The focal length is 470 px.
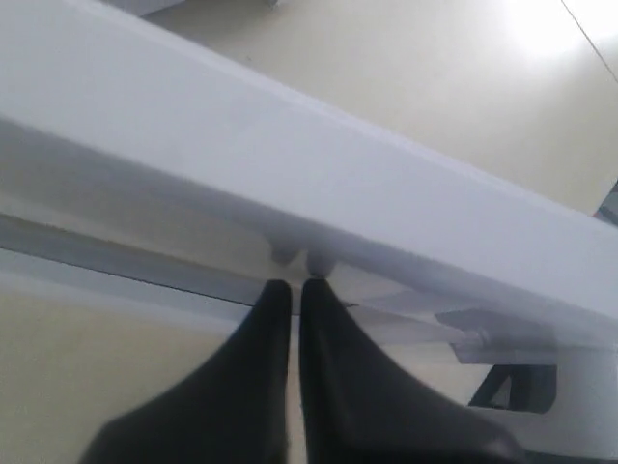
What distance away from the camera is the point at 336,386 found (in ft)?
0.236

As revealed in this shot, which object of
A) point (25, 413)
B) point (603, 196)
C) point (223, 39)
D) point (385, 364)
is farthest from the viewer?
point (603, 196)

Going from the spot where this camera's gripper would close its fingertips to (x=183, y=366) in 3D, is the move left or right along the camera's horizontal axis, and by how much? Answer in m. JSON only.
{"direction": "left", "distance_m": 0.082}

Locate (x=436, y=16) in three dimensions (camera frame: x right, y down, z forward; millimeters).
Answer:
(140, -209, 518)

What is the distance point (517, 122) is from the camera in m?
0.515

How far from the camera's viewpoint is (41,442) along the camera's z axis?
0.892 ft

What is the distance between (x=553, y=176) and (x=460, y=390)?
252 mm

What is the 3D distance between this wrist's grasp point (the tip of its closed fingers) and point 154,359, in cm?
22.1

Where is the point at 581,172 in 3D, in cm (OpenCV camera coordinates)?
(30.2, -4.2, 52.9)

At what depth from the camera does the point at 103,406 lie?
0.947 ft

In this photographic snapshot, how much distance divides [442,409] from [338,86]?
399mm

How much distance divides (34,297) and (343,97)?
29.1cm

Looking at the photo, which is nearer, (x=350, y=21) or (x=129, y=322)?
(x=129, y=322)

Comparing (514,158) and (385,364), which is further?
(514,158)

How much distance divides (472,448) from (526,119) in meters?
0.534

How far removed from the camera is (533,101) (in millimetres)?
535

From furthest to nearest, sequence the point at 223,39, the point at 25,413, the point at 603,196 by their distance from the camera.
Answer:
1. the point at 603,196
2. the point at 223,39
3. the point at 25,413

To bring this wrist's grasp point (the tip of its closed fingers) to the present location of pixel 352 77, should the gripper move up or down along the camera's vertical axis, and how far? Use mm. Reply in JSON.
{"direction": "up", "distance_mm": 156}

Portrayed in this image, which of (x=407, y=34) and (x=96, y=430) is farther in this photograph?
(x=407, y=34)

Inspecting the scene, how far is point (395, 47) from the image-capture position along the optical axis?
480 millimetres

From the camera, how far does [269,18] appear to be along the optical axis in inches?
16.77

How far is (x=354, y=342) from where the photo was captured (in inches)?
3.40

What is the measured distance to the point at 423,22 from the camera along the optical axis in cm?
50.7

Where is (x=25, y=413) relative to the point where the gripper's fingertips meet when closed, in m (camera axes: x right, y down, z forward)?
(-0.161, 0.083, 0.152)

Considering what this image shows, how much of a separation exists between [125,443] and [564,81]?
24.87 inches

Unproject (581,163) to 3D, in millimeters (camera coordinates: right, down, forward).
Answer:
(305, -52, 533)

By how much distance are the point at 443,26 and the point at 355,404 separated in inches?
20.67
